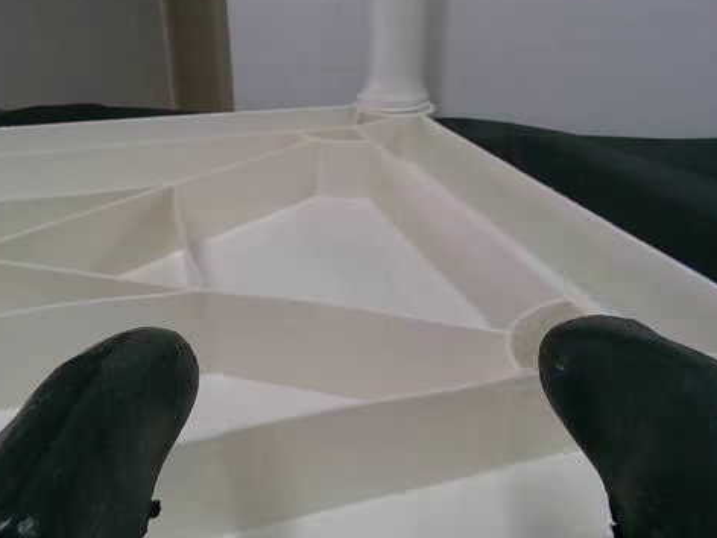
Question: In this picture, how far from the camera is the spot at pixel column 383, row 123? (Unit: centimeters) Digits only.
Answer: 39.6

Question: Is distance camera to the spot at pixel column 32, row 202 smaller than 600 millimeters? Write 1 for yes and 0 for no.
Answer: 1

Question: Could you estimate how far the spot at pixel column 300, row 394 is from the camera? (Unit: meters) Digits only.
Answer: 0.190

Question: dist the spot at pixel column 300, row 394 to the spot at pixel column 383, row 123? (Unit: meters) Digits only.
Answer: 0.247

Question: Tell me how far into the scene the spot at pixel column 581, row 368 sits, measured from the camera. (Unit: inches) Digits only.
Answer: 3.6

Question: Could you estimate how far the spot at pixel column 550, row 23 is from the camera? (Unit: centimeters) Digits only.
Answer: 41.5

